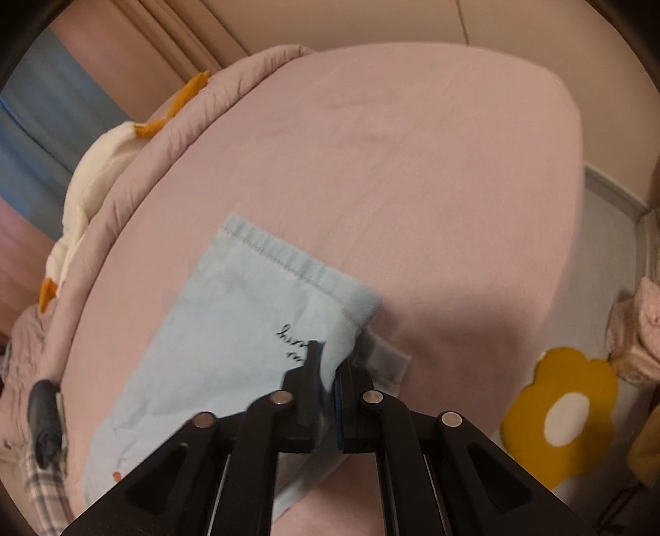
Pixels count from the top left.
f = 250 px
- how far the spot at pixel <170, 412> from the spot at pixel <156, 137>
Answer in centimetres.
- 65.4cm.
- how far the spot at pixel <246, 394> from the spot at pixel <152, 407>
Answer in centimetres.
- 12.4cm.
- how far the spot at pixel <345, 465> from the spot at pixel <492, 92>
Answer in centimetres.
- 33.3cm.
